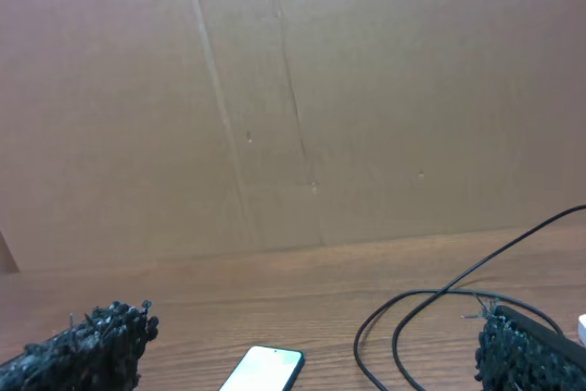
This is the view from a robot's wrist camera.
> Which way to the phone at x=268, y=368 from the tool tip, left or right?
Left.
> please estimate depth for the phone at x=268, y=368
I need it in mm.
395mm.
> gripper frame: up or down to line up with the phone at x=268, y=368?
Down.
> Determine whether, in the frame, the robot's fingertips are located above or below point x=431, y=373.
Above.
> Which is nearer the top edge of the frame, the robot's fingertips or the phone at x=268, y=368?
The robot's fingertips.
